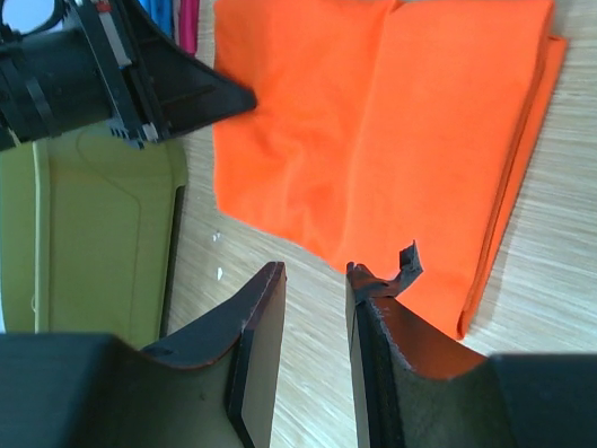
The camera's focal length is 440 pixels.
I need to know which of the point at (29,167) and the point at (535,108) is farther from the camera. The point at (29,167).
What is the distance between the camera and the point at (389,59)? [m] 0.276 m.
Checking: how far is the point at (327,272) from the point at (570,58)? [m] 0.232 m.
